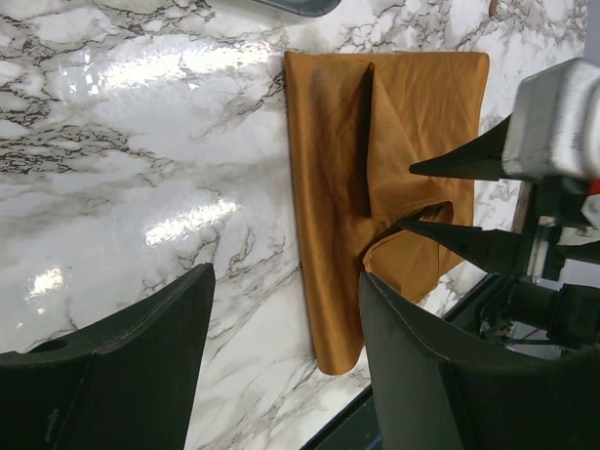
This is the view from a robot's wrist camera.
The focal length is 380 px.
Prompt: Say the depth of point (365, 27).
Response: 29.9 centimeters

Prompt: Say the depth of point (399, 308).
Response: 10.1 centimeters

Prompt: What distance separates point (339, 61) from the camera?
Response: 27.4 centimeters

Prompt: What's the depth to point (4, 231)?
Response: 17.5 centimeters

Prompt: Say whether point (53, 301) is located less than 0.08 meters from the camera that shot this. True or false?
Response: false

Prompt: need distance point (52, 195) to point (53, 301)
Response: 5.4 centimeters

